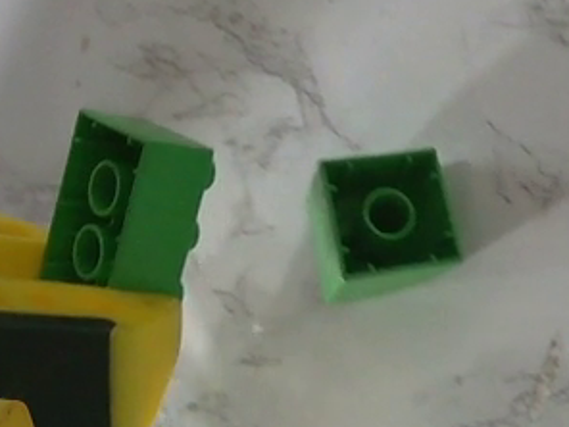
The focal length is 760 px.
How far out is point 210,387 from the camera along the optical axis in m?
0.24

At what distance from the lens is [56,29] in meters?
0.32

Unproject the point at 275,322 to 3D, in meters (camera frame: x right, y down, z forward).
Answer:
(-0.002, 0.032, 0.232)

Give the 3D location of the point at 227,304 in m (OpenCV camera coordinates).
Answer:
(-0.017, 0.028, 0.245)

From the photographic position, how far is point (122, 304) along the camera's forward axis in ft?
0.56

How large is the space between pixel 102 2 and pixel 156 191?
0.516ft

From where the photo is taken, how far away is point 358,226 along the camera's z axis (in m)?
0.19

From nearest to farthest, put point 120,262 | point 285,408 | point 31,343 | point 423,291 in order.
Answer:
point 31,343 → point 120,262 → point 423,291 → point 285,408

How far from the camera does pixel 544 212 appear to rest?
0.604 feet

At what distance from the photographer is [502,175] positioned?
0.632 feet

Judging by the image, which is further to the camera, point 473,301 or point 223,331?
point 223,331

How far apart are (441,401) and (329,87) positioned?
3.87 inches

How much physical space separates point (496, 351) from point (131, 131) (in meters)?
0.10

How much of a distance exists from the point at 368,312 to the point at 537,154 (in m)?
0.06

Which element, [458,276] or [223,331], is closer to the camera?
[458,276]

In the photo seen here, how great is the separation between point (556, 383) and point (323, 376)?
68 millimetres

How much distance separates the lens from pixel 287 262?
0.23 meters

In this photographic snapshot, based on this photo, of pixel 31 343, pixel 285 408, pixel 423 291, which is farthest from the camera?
pixel 285 408

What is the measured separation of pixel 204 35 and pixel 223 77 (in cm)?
2.0

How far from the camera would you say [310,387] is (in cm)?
22.1

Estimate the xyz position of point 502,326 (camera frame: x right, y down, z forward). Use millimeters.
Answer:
(55, 29, 188)

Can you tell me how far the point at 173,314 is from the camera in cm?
18.0

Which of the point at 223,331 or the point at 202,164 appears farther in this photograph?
the point at 223,331
